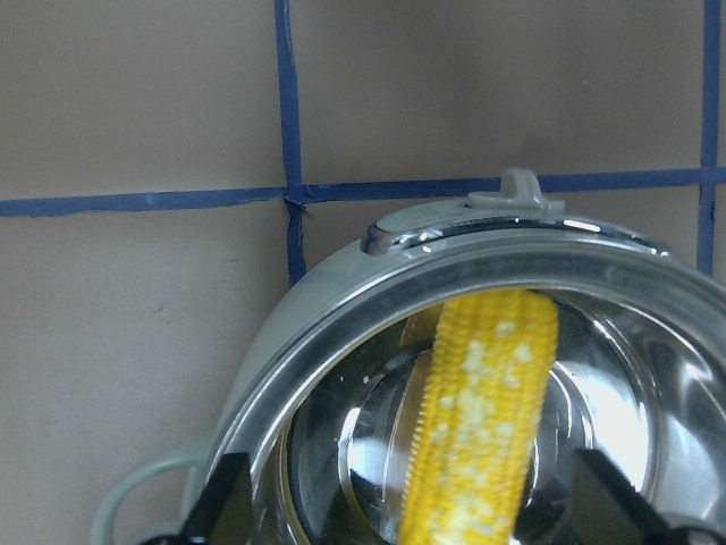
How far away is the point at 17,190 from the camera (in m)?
0.284

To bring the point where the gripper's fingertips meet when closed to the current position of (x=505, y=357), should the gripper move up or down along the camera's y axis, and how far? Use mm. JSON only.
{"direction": "up", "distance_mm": 23}

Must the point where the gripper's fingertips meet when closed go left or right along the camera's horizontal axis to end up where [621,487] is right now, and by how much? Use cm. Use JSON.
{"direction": "right", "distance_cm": 4.7}

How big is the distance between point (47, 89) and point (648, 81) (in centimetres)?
33.0

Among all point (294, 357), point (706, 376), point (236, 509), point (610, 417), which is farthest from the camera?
point (610, 417)

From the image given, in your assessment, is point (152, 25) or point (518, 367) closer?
point (518, 367)

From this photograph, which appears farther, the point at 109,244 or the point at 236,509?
the point at 109,244

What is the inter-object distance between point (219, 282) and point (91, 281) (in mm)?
70

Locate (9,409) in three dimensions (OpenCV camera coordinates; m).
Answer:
(-0.203, 0.077, 0.298)

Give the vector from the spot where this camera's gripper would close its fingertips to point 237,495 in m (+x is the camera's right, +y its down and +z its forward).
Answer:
(-0.045, -0.002, -0.029)

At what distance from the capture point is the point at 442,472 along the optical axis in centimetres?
22.9

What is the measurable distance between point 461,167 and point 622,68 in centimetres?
10.6

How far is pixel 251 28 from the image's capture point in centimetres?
28.1

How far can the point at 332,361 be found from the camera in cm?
17.7

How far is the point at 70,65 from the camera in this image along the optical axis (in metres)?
0.278

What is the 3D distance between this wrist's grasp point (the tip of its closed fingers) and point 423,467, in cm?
7.8

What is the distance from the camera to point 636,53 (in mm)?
295

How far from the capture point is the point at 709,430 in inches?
8.99

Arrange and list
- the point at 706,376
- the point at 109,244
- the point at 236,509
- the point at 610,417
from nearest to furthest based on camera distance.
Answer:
the point at 236,509 → the point at 706,376 → the point at 610,417 → the point at 109,244

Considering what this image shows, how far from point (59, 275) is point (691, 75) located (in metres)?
0.373

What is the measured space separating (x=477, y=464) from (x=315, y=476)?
8.1 centimetres

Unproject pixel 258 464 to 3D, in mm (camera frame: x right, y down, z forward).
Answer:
(-37, 65, 180)

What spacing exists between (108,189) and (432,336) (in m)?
0.192

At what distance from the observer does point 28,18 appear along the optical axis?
10.77 inches

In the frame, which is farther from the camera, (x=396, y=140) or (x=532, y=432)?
(x=396, y=140)

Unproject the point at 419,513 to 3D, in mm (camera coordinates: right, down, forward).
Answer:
(24, 107, 236)

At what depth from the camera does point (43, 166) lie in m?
0.283
